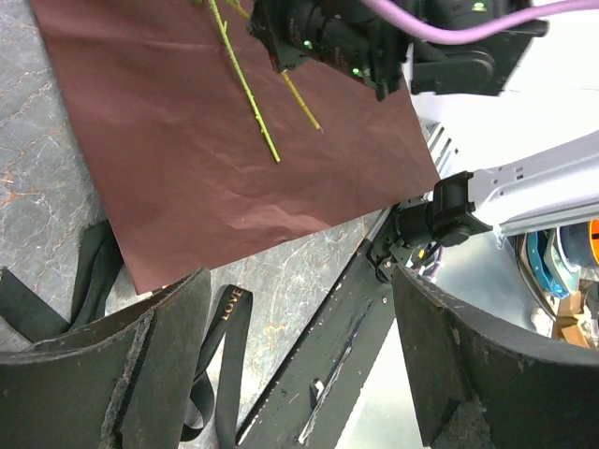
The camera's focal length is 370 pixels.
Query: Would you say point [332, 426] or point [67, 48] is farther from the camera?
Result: point [332, 426]
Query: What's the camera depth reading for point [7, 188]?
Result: 11.7 inches
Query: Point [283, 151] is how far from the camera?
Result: 19.2 inches
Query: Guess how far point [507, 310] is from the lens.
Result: 30.9 inches
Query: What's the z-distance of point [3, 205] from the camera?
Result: 11.5 inches
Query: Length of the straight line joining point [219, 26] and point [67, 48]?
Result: 7.3 inches
